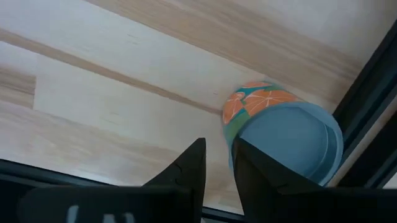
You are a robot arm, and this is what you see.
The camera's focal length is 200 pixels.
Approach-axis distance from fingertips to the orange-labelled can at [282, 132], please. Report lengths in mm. Roughly 8 mm.
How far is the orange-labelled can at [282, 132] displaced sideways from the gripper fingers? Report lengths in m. Right 0.037 m.
